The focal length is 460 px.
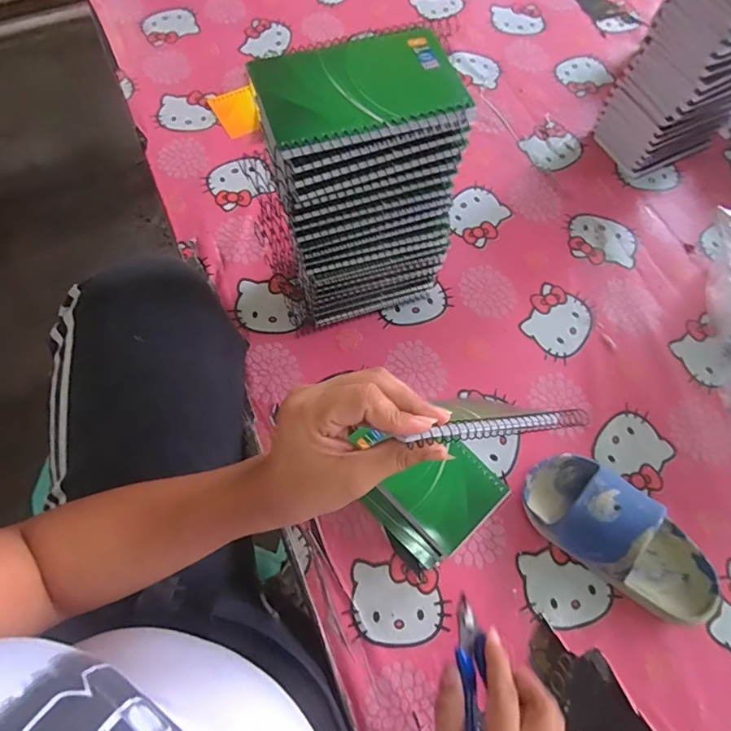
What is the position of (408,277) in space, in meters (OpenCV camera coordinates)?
(0.043, -0.088, 0.457)

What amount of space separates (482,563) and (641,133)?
0.532m

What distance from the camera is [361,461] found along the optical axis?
256 mm

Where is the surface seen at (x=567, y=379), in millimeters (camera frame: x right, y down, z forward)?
(215, 15, 485)

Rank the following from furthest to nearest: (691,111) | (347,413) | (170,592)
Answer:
1. (691,111)
2. (170,592)
3. (347,413)

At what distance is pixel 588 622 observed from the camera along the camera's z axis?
39.9cm

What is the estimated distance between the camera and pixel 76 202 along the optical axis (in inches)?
65.05

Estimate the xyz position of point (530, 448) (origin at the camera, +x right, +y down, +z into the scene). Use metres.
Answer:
(0.164, 0.082, 0.456)

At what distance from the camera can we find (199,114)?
60.9cm

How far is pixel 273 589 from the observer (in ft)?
1.453

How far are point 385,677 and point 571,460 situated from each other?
0.253 m

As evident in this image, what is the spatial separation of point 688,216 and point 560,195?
161mm

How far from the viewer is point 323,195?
318mm

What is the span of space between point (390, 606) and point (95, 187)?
5.928ft

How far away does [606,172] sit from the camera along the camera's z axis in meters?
0.591

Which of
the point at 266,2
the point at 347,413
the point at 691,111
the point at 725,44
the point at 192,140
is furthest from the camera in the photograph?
the point at 266,2

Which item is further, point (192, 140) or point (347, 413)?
point (192, 140)

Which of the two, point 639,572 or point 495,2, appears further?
point 495,2

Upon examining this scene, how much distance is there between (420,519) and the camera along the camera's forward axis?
390 millimetres

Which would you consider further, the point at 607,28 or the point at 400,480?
the point at 607,28

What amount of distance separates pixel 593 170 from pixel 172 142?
1.786 feet

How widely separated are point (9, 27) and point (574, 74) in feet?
4.760

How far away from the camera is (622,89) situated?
1.809 feet
